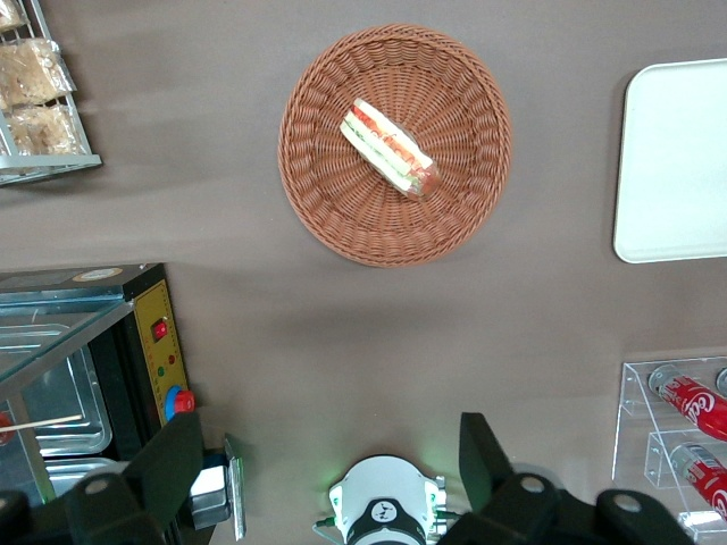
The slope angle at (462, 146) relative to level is 6°.
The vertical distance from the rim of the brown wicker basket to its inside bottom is 47 millimeters.
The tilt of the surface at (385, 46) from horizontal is 62°.
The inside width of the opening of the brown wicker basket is 274 millimeters.
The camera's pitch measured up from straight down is 16°.
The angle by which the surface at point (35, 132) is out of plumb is 72°.
